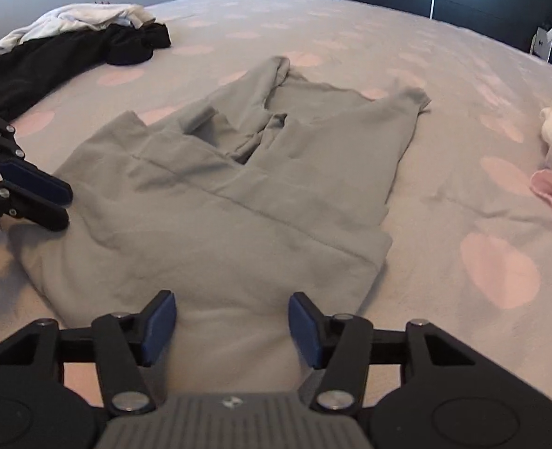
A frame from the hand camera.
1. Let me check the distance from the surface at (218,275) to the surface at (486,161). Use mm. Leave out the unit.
322
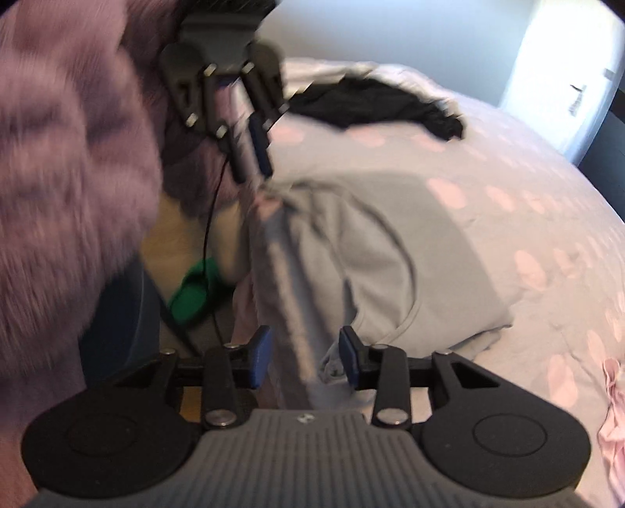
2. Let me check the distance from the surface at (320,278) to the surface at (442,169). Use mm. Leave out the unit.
321
